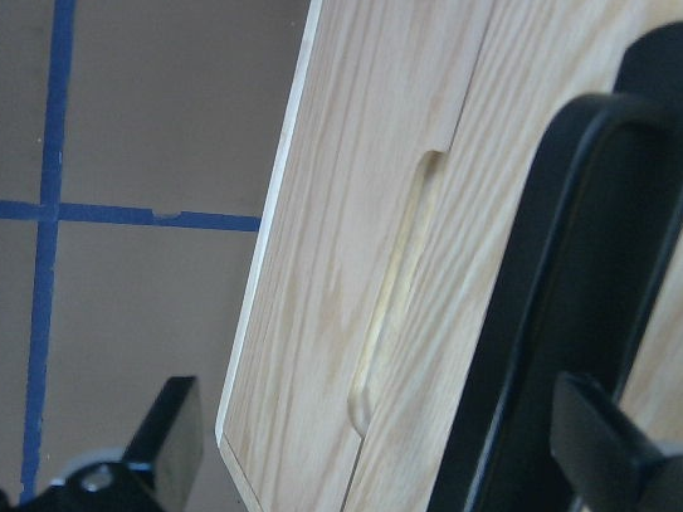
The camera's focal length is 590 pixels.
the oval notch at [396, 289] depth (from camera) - 9.4 inches
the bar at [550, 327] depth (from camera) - 5.5 inches
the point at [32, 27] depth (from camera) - 11.2 inches
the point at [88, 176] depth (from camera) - 12.5 inches
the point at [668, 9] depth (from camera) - 5.9 inches
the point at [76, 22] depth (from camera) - 11.5 inches
